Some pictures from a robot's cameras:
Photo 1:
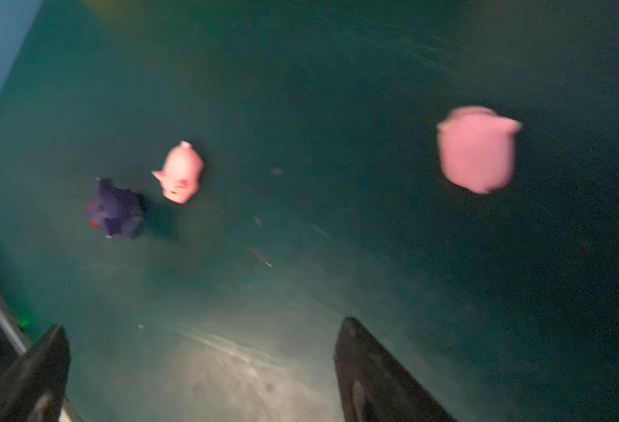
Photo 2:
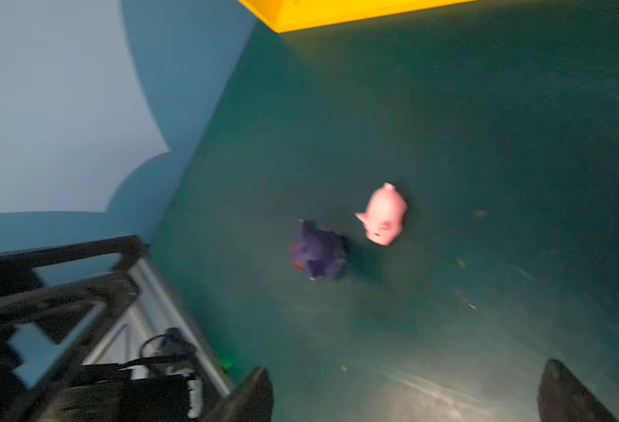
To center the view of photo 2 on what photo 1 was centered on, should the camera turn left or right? Right
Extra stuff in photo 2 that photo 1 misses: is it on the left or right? Left
